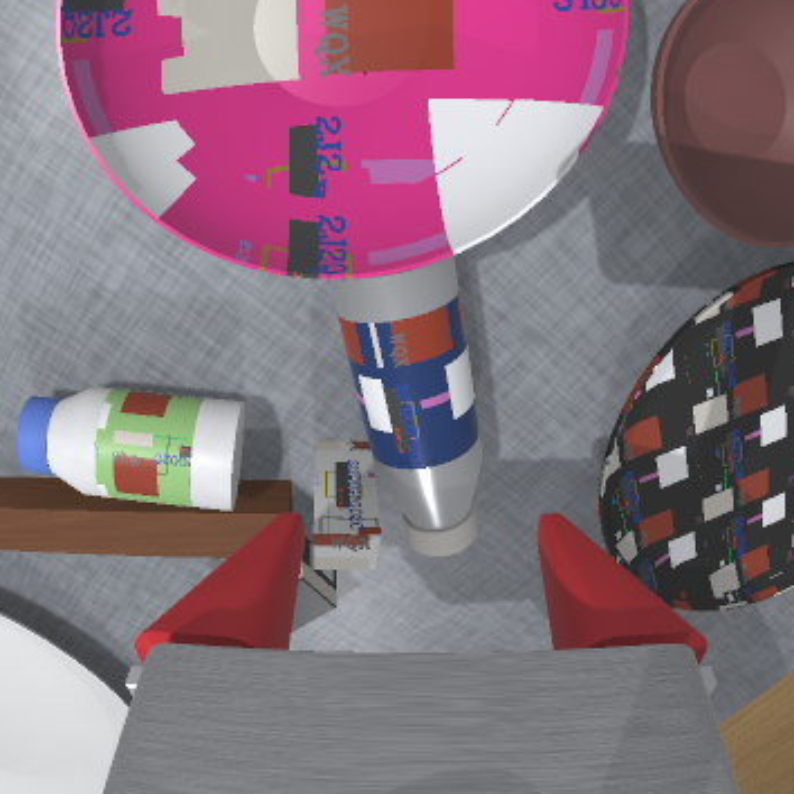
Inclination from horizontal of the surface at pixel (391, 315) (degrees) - 9°
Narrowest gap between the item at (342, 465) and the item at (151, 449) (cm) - 3.0 cm
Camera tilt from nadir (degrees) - 28°
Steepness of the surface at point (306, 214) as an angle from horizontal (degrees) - 52°
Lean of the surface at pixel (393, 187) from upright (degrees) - 43°
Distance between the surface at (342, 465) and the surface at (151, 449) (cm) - 7.4 cm
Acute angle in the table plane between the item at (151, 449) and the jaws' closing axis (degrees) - 11°
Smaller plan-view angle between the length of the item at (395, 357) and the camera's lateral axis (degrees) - 79°
